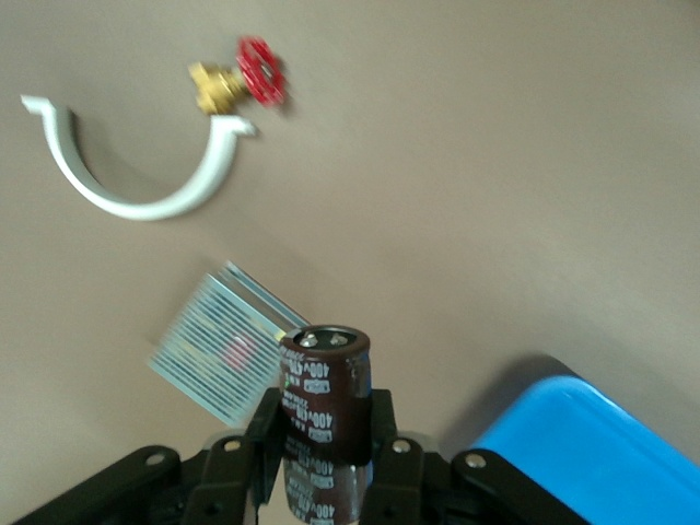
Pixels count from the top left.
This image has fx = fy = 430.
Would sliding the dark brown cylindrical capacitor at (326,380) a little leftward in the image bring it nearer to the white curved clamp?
yes

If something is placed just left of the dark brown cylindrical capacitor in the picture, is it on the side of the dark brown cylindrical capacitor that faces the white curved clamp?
yes

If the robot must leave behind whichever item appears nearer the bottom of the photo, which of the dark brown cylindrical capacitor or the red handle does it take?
the red handle

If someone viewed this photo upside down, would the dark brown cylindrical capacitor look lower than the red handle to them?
no

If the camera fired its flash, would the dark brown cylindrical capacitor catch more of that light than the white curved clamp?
yes

